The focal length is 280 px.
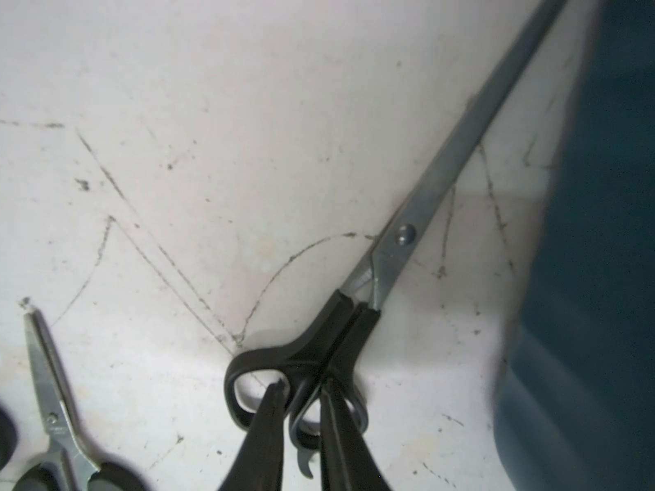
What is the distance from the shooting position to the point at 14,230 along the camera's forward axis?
0.243ft

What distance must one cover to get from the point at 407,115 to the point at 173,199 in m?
0.070

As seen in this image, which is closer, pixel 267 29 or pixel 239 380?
pixel 267 29

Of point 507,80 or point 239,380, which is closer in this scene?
point 507,80

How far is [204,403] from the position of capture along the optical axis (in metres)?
0.101

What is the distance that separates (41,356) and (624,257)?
0.549 feet

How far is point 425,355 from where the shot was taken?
0.104 metres

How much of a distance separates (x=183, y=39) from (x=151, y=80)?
13mm

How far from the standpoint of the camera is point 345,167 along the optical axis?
3.14 inches

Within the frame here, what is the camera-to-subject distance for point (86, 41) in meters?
0.063

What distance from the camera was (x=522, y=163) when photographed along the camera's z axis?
0.280ft

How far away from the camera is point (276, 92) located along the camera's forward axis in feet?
0.235

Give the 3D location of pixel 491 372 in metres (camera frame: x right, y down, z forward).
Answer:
(0.059, 0.044, 0.109)

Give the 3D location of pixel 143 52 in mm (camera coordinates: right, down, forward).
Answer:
(-47, -46, 65)

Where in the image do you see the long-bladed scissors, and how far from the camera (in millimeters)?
[389,251], 89 millimeters

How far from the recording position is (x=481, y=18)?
7.2cm
